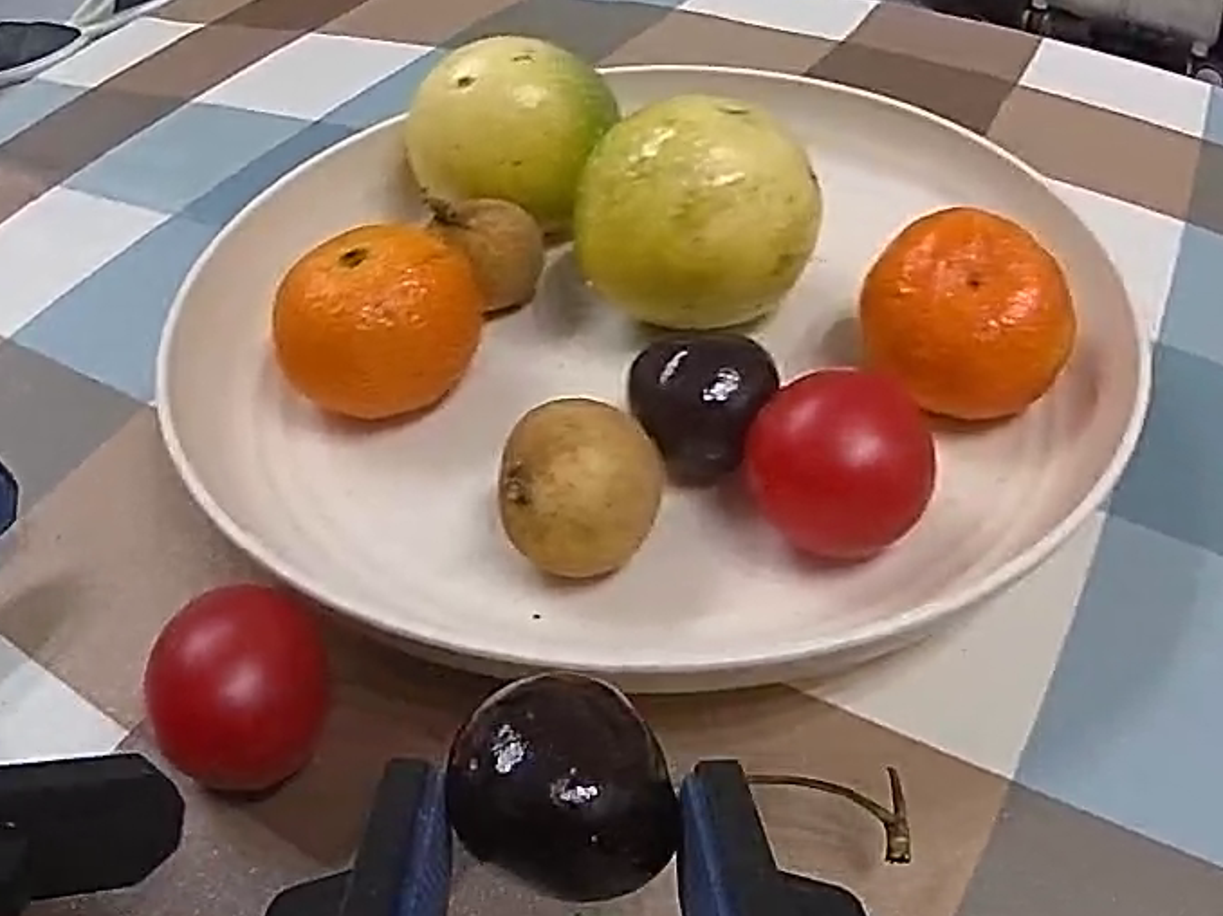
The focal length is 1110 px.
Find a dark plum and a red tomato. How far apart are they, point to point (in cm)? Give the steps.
Dark plum: at (563, 788), depth ~ 12.1 cm
Red tomato: at (237, 682), depth ~ 17.2 cm
Difference across the image ~ 5.2 cm
Depth difference = 17.2 - 12.1 = 5.1 cm
Distance = sqrt(difference across the image**2 + depth difference**2) = sqrt(5.2**2 + 5.1**2) = 7.3 cm
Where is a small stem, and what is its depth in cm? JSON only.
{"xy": [899, 839], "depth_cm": 17.0}
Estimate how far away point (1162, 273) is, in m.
0.274
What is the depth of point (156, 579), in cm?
22.5
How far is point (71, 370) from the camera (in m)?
0.285
